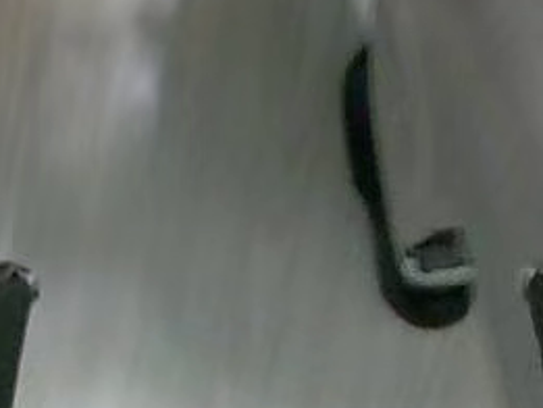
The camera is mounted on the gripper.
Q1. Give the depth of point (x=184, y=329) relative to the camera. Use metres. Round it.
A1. 0.54 m

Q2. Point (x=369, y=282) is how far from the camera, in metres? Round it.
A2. 0.54 m

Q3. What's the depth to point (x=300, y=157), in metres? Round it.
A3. 0.53 m

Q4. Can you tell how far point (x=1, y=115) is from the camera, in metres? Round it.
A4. 0.51 m

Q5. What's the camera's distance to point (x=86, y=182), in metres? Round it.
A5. 0.52 m

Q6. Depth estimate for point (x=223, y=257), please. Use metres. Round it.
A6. 0.53 m

